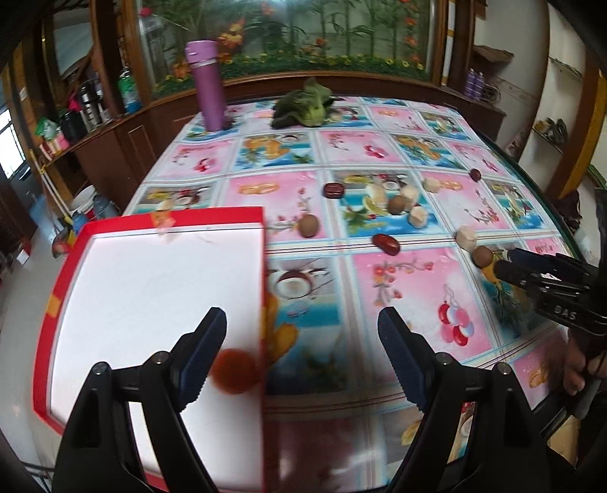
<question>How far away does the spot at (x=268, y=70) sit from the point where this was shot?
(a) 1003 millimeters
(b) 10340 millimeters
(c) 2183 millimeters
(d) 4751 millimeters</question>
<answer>a</answer>
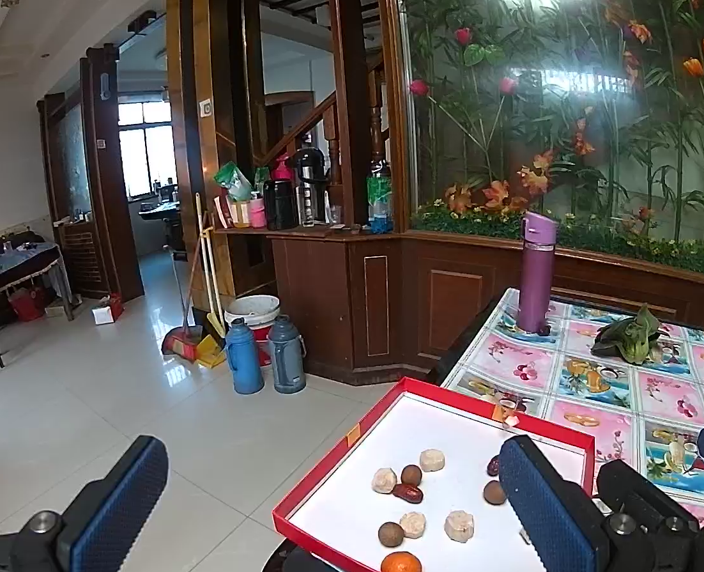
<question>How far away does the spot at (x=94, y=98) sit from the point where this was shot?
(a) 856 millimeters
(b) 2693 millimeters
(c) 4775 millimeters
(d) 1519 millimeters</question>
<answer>b</answer>
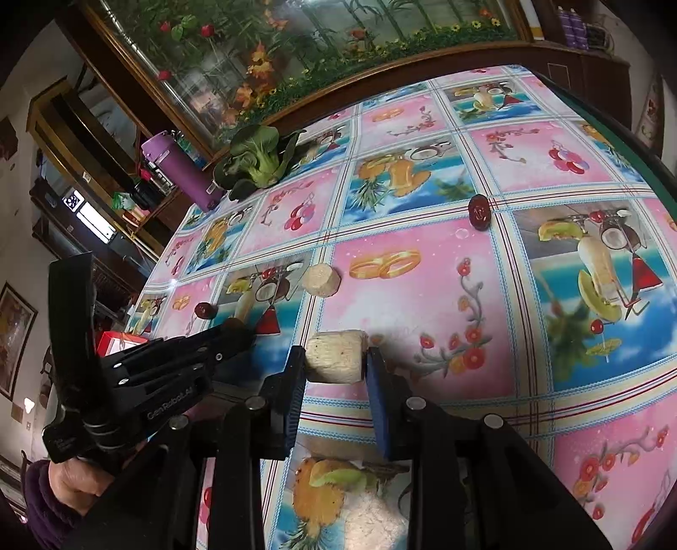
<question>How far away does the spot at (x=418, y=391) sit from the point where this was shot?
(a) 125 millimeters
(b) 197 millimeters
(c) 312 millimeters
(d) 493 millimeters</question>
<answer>a</answer>
